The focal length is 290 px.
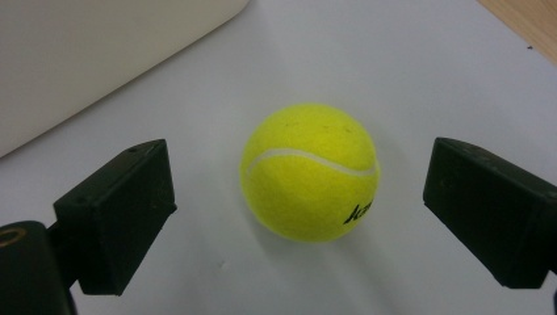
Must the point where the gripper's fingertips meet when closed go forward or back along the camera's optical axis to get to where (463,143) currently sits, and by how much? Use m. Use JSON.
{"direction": "back", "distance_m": 0.027}

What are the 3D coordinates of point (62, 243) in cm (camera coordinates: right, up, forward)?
(-4.5, -1.8, 5.9)

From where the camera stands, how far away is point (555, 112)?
0.183 m

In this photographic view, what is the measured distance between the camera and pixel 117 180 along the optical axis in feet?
0.223

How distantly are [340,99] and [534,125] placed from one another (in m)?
0.123

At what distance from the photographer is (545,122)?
18.1 centimetres

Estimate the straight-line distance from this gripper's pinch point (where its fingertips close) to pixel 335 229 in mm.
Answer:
32

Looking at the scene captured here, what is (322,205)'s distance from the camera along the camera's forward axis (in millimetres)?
115

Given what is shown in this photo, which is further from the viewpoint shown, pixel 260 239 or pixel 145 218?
pixel 260 239

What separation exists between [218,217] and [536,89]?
0.222m

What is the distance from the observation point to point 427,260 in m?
0.160

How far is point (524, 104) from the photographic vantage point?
0.185 m

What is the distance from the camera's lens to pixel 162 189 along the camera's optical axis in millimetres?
86

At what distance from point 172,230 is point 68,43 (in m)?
0.112

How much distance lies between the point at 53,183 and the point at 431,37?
273 mm

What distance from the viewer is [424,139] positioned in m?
0.180

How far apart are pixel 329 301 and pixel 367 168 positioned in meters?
0.083

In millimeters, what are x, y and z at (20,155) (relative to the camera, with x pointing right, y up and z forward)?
(-168, 1, 185)

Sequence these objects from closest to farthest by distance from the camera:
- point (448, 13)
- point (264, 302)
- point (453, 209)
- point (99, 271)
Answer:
point (99, 271)
point (453, 209)
point (264, 302)
point (448, 13)

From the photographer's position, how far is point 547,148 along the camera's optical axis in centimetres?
17.6

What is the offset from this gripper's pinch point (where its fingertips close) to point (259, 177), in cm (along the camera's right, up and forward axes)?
(-1.7, -0.2, 1.1)

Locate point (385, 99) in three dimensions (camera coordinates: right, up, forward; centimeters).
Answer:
(7.2, 3.9, 19.0)

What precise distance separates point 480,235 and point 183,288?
0.146 m

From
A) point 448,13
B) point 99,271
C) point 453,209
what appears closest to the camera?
point 99,271

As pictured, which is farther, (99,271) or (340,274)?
(340,274)

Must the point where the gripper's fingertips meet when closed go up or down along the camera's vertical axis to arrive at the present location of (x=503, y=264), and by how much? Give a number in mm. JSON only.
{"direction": "down", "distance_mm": 20}

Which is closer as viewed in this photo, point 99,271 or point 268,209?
point 99,271
